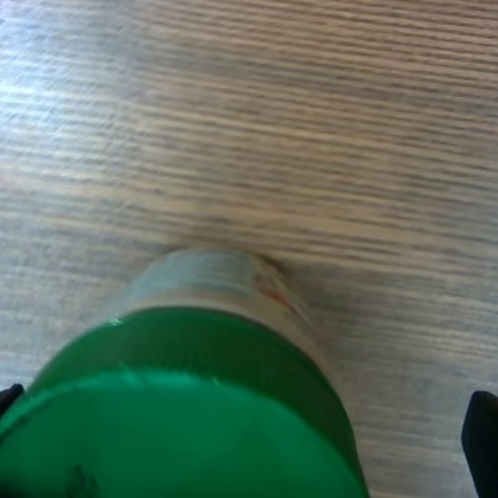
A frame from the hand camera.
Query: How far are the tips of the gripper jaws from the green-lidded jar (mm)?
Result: roughly 38 mm
